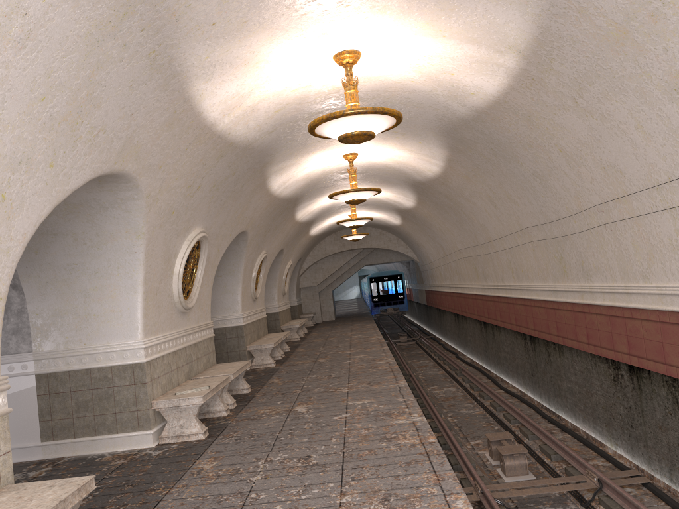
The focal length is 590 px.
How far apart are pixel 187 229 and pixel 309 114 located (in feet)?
7.44

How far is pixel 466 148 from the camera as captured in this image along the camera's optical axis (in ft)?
29.6

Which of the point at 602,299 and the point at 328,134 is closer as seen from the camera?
the point at 328,134

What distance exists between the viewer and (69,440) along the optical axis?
6.75m

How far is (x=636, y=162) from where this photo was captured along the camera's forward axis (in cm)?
557

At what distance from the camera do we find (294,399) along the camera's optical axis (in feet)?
28.5

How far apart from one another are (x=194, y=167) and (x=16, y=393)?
3.33m

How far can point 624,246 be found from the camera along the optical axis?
6.52 meters

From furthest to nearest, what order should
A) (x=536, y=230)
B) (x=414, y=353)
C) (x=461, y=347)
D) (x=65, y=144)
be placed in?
(x=414, y=353) → (x=461, y=347) → (x=536, y=230) → (x=65, y=144)

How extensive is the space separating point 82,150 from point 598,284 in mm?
6098

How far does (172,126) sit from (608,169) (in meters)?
4.45

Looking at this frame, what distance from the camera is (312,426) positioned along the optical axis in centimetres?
684

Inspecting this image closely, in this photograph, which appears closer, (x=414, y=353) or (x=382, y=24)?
(x=382, y=24)

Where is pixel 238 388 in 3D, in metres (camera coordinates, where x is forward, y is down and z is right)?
(9.75, 2.21, -1.68)

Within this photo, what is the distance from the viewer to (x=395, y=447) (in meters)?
5.62

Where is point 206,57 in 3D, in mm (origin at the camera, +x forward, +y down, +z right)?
(5085, -1700, -1150)

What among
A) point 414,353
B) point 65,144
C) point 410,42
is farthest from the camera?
point 414,353

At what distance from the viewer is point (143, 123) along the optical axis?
5185mm

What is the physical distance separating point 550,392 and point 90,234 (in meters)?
7.89

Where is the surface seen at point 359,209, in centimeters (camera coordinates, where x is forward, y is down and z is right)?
(1928, -149, 64)

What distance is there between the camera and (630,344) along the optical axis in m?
6.76

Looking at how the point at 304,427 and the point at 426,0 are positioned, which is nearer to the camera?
the point at 426,0

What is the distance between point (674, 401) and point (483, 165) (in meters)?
4.44
